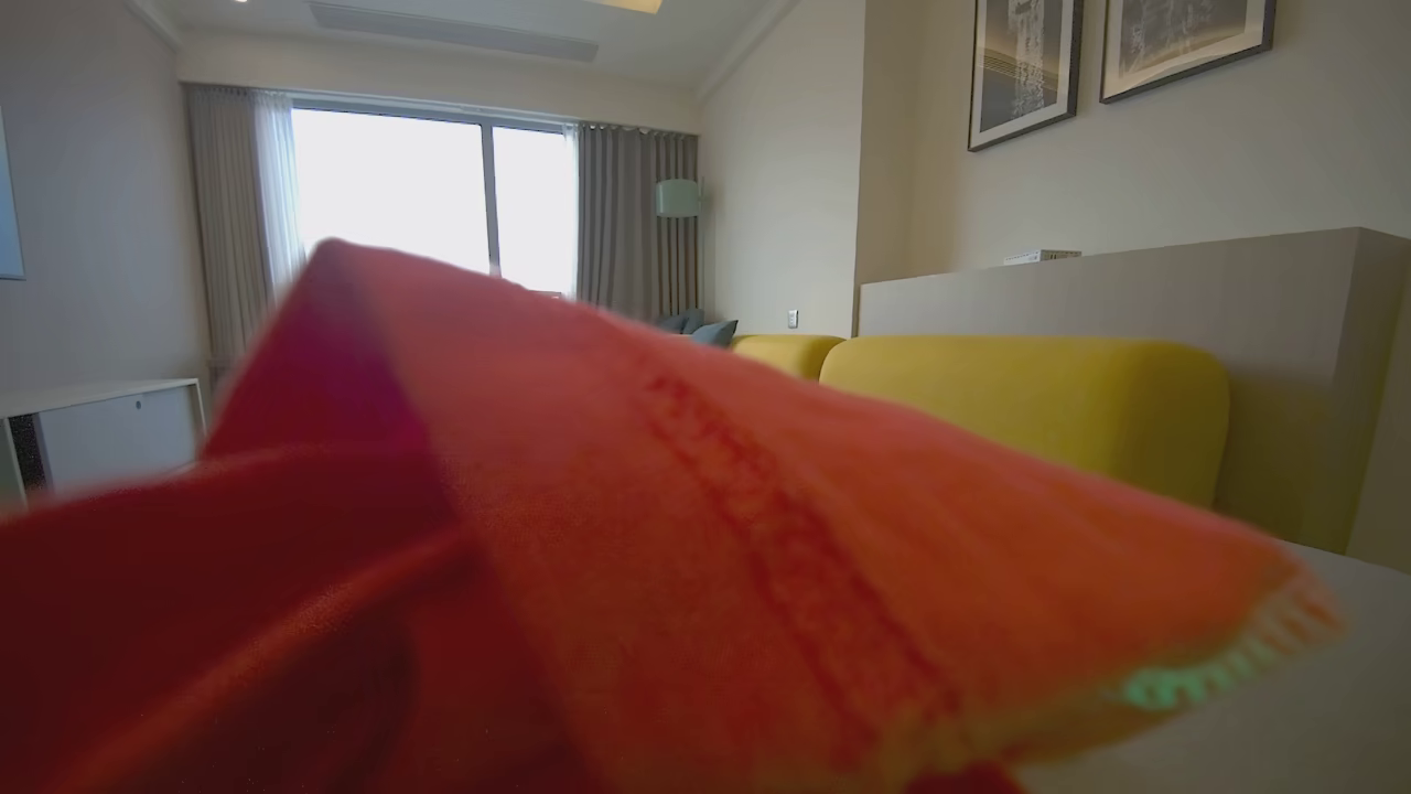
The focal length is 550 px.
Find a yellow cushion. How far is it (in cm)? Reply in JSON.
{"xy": [1109, 406], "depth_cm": 94.2}
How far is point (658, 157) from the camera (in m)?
3.707
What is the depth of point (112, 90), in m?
2.235
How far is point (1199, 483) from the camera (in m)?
0.885
